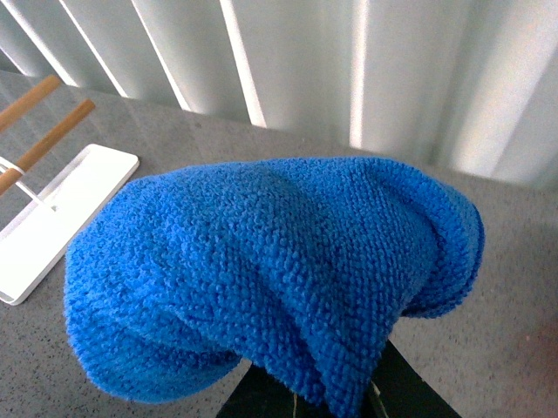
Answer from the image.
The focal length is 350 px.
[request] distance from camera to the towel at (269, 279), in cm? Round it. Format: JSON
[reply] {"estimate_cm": 7}
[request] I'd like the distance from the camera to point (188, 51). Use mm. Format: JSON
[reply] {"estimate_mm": 503}
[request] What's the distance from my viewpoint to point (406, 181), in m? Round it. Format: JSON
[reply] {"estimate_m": 0.09}
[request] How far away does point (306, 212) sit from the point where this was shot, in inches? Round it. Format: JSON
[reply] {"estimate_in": 3}
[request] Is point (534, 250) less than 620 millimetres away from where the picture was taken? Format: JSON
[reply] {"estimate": true}
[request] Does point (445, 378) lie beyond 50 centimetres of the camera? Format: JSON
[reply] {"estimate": false}
